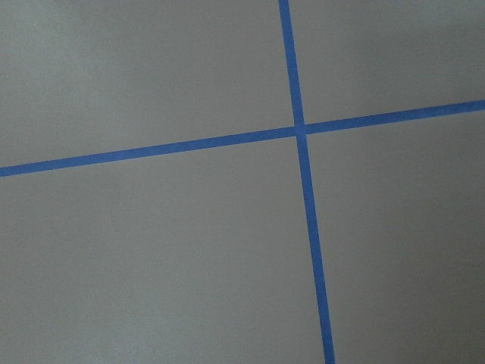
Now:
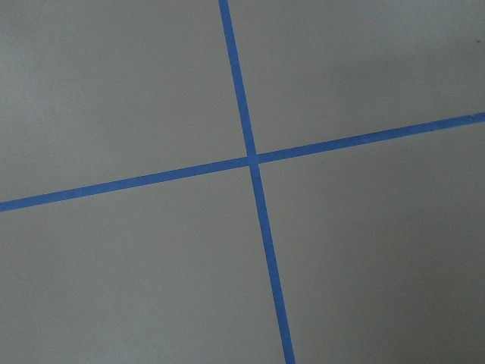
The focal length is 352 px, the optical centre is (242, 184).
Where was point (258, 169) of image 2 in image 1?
[305, 140]
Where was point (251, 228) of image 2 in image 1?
[295, 202]
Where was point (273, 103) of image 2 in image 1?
[325, 70]
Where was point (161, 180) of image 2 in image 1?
[204, 146]
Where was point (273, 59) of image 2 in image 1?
[329, 22]
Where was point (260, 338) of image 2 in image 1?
[297, 314]
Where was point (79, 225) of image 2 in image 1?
[119, 188]
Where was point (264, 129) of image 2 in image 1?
[314, 98]
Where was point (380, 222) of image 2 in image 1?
[434, 203]
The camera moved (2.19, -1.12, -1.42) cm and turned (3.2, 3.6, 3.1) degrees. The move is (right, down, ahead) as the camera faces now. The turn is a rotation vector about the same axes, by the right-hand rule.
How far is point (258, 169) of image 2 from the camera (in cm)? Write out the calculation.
Same point in image 1: (305, 140)
Lens distortion: small
Without the rotation = (305, 140) rotated by (-3.2, -3.6, -3.1) degrees = (280, 157)
Shift in x = 280 − 258 = 22 px
Pixels from centre = 280 − 242 = 38 px
Depth = (focal length × move right − pixels from centre × move ahead) / shift = (352 × 2.19 − 38 × (-1.42)) / 22 = (770.88 − (-53.96)) / 22 = 824.84 / 22 = 37.5 cm
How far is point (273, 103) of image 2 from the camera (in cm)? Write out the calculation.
Same point in image 1: (325, 70)
Lens distortion: small
Without the rotation = (325, 70) rotated by (-3.2, -3.6, -3.1) degrees = (295, 89)
Shift in x = 295 − 273 = 22 px
Pixels from centre = 295 − 242 = 53 px
Depth = (focal length × move right − pixels from centre × move ahead) / shift = (352 × 2.19 − 53 × (-1.42)) / 22 = (770.88 − (-75.26)) / 22 = 846.14 / 22 = 38.5 cm
